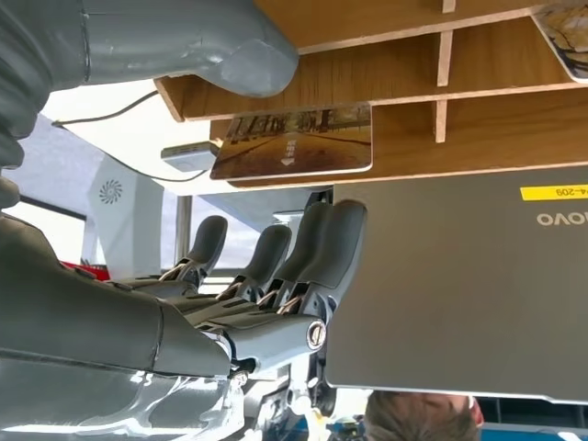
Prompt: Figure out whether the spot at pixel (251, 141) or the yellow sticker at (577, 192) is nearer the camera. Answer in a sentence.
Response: Of the yellow sticker at (577, 192) and the spot at pixel (251, 141), the one in front from the camera's view is the spot at pixel (251, 141).

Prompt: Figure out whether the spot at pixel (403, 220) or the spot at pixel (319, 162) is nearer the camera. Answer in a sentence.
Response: Of the spot at pixel (319, 162) and the spot at pixel (403, 220), the one in front from the camera's view is the spot at pixel (319, 162).

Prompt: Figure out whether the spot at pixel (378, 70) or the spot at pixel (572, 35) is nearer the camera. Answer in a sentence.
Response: Of the spot at pixel (572, 35) and the spot at pixel (378, 70), the one in front from the camera's view is the spot at pixel (572, 35).

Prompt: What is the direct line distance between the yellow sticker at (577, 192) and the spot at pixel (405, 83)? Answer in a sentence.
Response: The real-world distance between the yellow sticker at (577, 192) and the spot at pixel (405, 83) is approximately 22.6 centimeters.

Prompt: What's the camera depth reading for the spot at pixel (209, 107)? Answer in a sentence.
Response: In camera coordinates, the spot at pixel (209, 107) has a depth of 15.8 centimeters.

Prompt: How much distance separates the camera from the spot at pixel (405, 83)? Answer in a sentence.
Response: Along the camera's viewing axis, the spot at pixel (405, 83) is 13.9 centimeters out.

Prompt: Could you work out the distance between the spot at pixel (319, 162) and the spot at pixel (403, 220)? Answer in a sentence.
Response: Taking depth into account, the spot at pixel (319, 162) and the spot at pixel (403, 220) are 19.3 centimeters apart.

